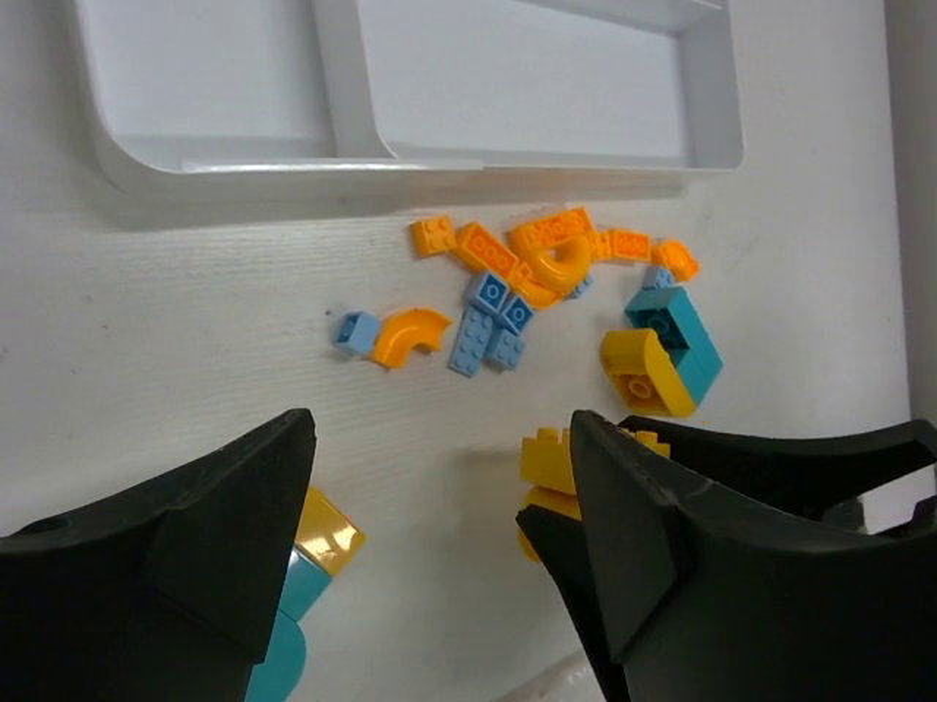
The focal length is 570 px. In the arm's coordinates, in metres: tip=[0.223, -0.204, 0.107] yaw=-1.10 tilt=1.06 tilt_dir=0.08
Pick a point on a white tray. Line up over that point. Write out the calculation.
White tray: pixel (213, 108)
Where the gripper would land: (314, 410)
Gap right in the image ≈ -0.043 m
Gap up in the image ≈ 0.115 m
Image right, in the arm's axes = (cos(yaw), sin(yaw)) = (cos(-1.10), sin(-1.10)) = (0.454, -0.891)
Image up, in the arm's axes = (-sin(yaw), cos(yaw)) = (0.891, 0.454)
Move = gap right × image right + gap up × image up = -0.043 × (0.454, -0.891) + 0.115 × (0.891, 0.454) = (0.083, 0.091) m
Goal = tip + move = (0.223, -0.204) + (0.083, 0.091) = (0.306, -0.113) m
Length of the move = √(0.083² + 0.091²) = 0.123 m
Already lined up (within 0.02 m)? 0.123 ≥ 0.02, so no
